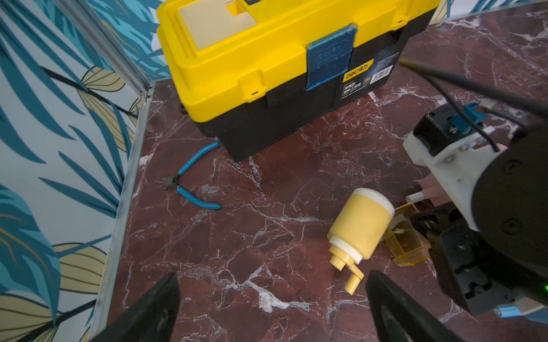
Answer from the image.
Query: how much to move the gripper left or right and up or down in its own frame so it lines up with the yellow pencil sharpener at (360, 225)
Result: Shift 0.090 metres to the right and 0.050 metres down.
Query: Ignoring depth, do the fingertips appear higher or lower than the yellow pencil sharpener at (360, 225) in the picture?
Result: In the picture, the fingertips appear lower than the yellow pencil sharpener at (360, 225).
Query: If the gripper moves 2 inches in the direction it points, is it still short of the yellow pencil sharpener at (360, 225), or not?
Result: yes
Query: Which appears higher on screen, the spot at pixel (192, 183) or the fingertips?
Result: The spot at pixel (192, 183) is higher in the picture.
